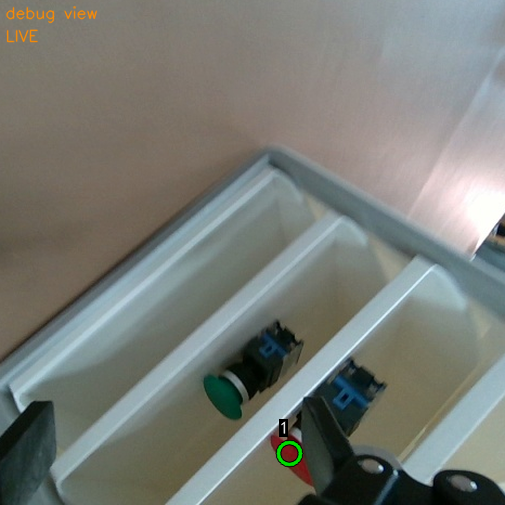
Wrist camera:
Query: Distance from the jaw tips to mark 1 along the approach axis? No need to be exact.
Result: About 83 mm
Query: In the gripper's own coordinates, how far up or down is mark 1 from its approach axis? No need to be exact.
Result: Down 69 mm
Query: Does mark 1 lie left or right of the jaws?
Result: Right
